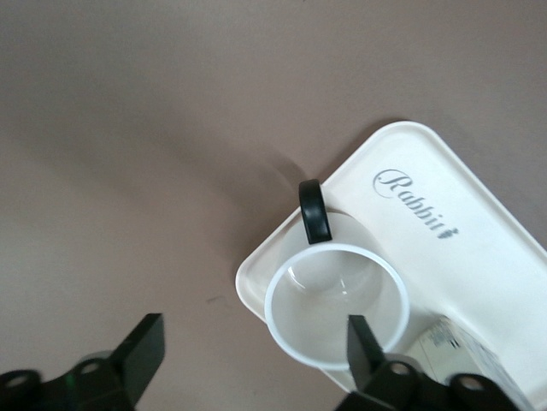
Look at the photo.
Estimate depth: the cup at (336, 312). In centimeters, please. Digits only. 29.1
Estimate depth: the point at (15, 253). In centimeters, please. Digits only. 32.7
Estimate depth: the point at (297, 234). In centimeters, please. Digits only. 25.9
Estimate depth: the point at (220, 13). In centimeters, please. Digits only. 25.3
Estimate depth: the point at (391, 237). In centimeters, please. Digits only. 28.8
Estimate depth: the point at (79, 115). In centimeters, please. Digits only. 28.3
